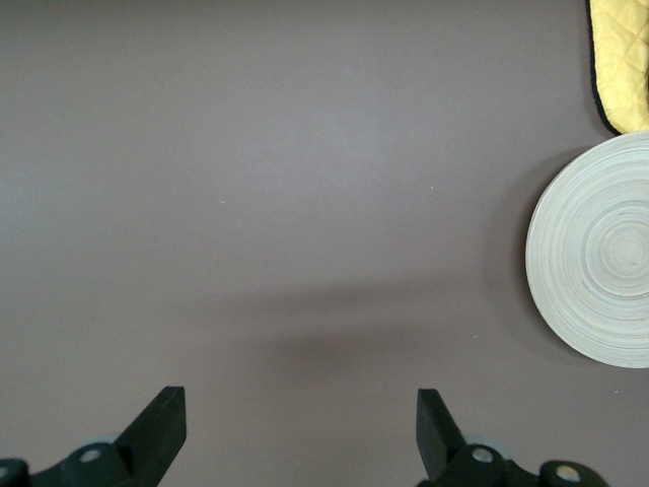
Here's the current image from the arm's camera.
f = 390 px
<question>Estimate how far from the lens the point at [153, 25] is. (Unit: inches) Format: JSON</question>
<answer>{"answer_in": 20.1}</answer>
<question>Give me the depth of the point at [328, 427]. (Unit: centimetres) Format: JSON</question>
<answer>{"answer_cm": 55.6}</answer>
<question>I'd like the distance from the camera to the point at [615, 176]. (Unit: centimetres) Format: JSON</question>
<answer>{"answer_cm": 48.7}</answer>
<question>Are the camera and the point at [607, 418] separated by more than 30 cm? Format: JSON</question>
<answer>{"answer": true}</answer>
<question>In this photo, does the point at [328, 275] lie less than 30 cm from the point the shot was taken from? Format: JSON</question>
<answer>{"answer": false}</answer>
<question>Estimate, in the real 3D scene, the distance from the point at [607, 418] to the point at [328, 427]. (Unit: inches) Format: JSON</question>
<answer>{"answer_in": 15.4}</answer>
